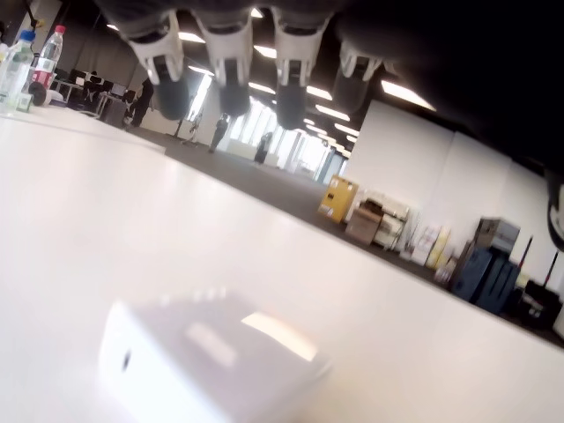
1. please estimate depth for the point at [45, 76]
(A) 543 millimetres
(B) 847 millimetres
(B)
